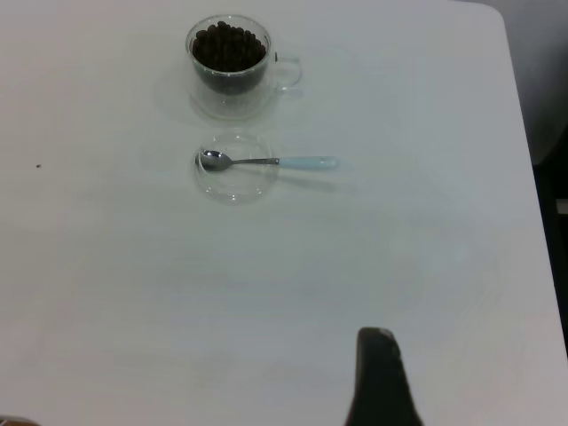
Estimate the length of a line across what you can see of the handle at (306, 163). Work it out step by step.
True size ≈ 6.2 cm
Opposite edges: (279, 163), (338, 163)
Size in pixels = 338 − 279 = 59 px
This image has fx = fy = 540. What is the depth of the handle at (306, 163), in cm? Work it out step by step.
Depth = focal length × true size ÷ size in pixels = 540 × 6.2 ÷ 59 = 56.7 cm
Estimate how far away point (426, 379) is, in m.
0.46
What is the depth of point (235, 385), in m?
0.45
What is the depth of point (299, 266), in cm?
50.6
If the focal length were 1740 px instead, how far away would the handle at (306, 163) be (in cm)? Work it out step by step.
Depth = focal length × true size ÷ size in pixels = 1740 × 6.2 ÷ 59 = 182.8 cm
